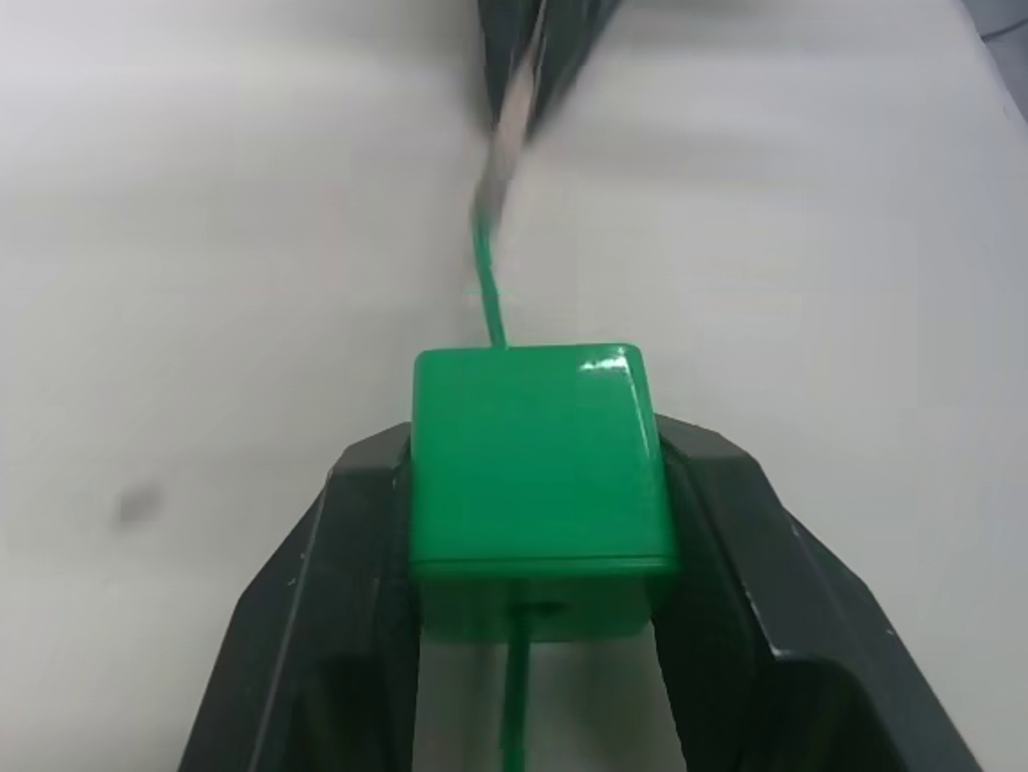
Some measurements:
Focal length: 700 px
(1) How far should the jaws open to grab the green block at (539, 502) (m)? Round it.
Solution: 0.03 m
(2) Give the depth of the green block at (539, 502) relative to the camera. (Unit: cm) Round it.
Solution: 7 cm
